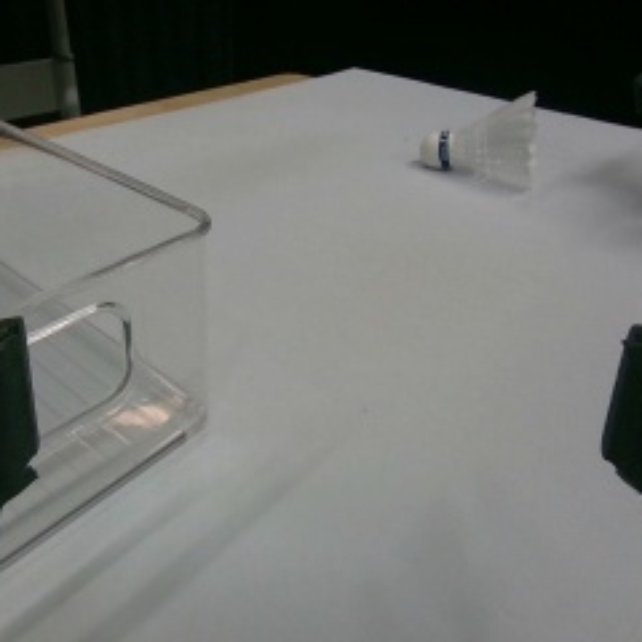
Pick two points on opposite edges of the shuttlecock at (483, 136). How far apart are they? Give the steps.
Real size ≈ 6.7 cm
Endpoints: (433, 132), (532, 141)
Apparent size = sqrt((532 - 433)^2 + (141 - 132)^2) = 99 px
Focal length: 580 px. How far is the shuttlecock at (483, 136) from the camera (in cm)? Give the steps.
Depth = focal length * real size / apparent size = 580 * 6.7 / 99 = 39.3 cm
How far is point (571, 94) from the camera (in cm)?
66.6
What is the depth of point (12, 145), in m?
0.234
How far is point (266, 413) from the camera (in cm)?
21.5
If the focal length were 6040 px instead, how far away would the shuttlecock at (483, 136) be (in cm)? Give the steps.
Depth = focal length * real size / apparent size = 6040 * 6.7 / 99 = 408.8 cm
